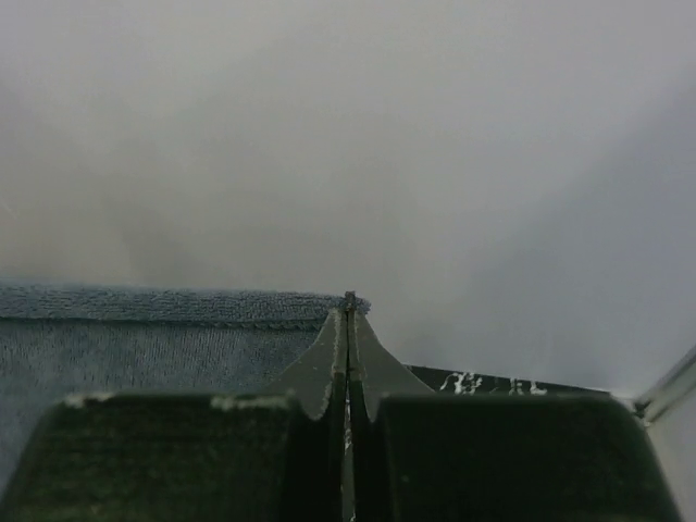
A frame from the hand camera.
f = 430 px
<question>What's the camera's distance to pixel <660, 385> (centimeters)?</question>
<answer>The distance between the lens and pixel <660, 385> is 64.7 centimeters.</answer>
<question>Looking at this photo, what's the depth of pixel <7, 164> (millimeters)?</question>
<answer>Along the camera's viewing axis, pixel <7, 164> is 512 millimeters out.</answer>
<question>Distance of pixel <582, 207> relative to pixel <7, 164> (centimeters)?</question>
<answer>The estimated distance from pixel <582, 207> to pixel <7, 164> is 67.4 centimeters.</answer>
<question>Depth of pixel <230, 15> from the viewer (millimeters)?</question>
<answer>Relative to the camera, pixel <230, 15> sits at a depth of 371 millimeters.</answer>
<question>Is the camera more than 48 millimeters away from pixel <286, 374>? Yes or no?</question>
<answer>Yes</answer>
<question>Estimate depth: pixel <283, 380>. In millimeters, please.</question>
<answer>The distance between the lens and pixel <283, 380> is 88 millimeters.</answer>
